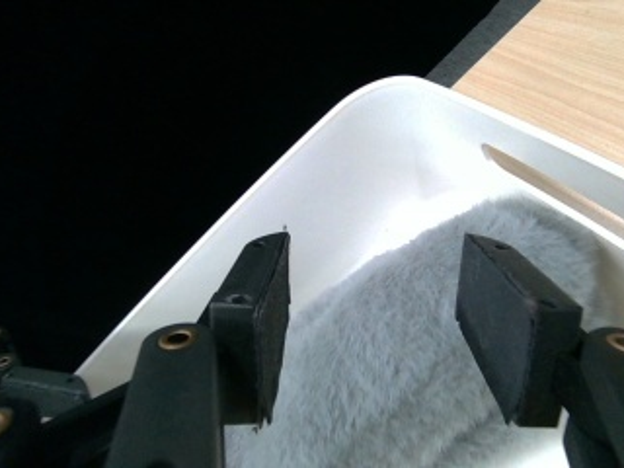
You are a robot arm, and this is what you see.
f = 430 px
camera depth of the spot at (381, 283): 182 mm
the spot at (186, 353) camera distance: 66 mm
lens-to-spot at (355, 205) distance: 247 mm
